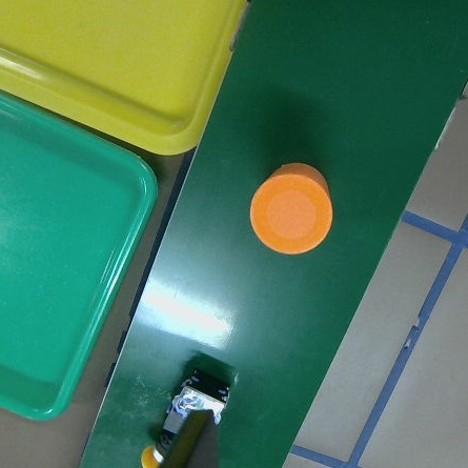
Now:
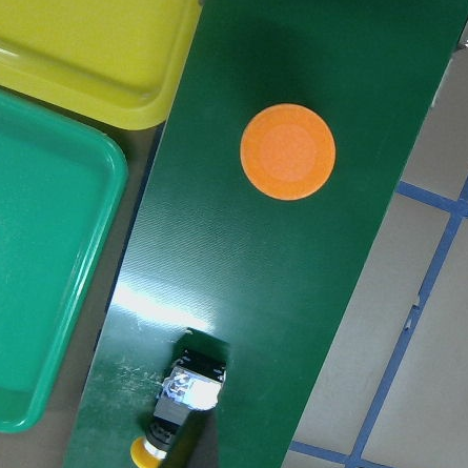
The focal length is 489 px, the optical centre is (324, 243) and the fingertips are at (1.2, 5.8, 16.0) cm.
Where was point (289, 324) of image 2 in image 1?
[289, 353]
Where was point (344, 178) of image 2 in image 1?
[344, 226]
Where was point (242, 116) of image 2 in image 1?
[256, 169]
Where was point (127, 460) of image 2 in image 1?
[138, 465]
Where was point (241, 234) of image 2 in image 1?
[249, 275]
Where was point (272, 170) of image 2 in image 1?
[277, 229]
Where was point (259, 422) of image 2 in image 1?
[257, 439]
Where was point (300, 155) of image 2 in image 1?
[301, 217]
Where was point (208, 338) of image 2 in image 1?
[216, 361]
